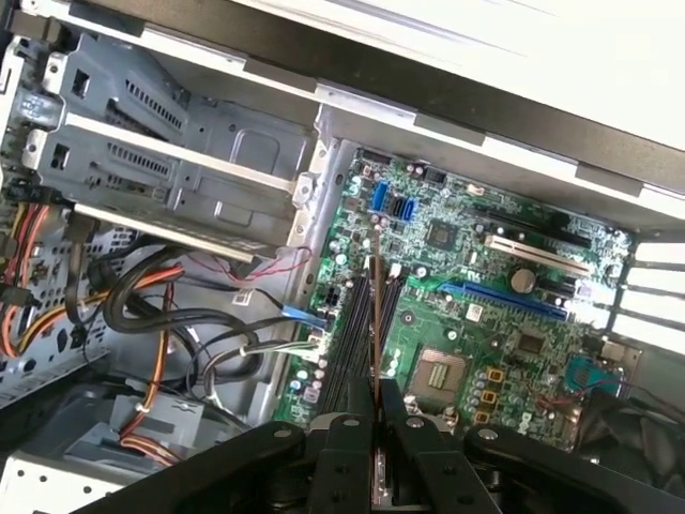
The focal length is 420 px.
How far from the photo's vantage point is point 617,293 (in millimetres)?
352

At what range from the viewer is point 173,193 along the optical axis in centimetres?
34.0

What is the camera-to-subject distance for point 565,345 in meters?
0.353

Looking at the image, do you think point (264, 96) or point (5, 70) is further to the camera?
point (264, 96)

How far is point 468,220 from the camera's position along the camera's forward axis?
34.1 centimetres

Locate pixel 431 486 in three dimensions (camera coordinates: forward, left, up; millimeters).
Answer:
(79, -17, -42)

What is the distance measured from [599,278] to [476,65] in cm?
20.5

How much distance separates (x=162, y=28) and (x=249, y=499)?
0.179 meters

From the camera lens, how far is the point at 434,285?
34.2cm

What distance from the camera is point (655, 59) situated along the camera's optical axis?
1.150ft

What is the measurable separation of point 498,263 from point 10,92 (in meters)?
0.323

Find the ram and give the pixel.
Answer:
(375,311)

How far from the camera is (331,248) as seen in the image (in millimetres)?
335

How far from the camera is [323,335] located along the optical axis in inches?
13.16

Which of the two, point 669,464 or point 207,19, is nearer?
point 207,19

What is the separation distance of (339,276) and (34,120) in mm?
216

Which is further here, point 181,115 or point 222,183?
point 222,183

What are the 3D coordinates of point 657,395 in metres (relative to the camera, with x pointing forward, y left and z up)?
(0.285, -0.214, -0.091)
